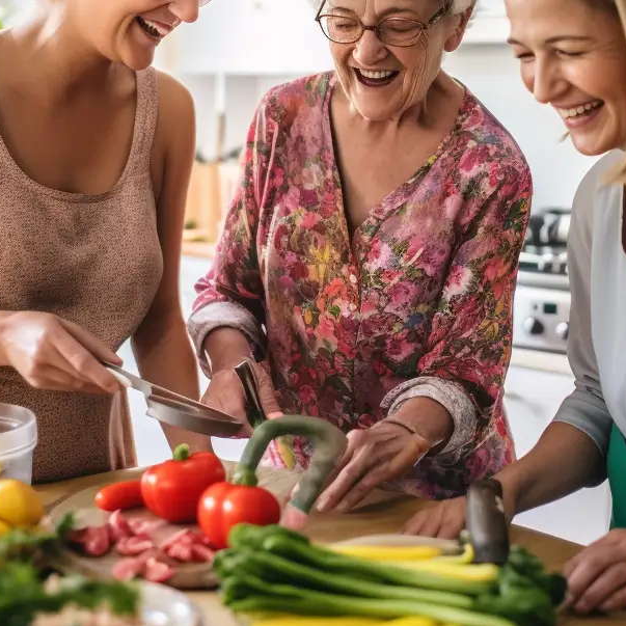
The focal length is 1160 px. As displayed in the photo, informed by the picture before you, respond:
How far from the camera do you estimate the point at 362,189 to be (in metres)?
1.73

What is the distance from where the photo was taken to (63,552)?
121cm

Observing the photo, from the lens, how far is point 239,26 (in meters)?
4.02

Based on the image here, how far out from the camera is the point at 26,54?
5.28ft

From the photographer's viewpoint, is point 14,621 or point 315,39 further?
point 315,39

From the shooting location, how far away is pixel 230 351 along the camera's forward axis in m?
1.66

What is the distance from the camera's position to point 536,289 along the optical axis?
3.07 meters

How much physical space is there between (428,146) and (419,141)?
0.05 ft

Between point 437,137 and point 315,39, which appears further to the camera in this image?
point 315,39

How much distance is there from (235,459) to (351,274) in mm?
1891

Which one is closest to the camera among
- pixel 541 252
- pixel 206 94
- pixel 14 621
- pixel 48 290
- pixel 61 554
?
pixel 14 621

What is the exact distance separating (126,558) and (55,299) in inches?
20.3

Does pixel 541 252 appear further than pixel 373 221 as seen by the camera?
Yes

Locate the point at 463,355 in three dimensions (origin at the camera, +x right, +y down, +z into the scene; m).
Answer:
(0.21, 0.06, 1.60)

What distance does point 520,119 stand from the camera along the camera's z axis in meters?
3.69

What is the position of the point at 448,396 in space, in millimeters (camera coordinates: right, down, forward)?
(179, 109, 1531)

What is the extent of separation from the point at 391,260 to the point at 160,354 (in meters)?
0.40

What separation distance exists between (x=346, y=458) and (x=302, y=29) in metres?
2.68

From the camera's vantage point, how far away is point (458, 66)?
3814 mm

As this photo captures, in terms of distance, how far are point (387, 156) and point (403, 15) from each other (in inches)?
9.1

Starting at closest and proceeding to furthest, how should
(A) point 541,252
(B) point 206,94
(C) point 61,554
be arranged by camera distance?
(C) point 61,554
(A) point 541,252
(B) point 206,94

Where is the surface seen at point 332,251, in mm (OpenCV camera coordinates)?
(29, -90, 1705)

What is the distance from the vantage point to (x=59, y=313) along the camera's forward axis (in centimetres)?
163
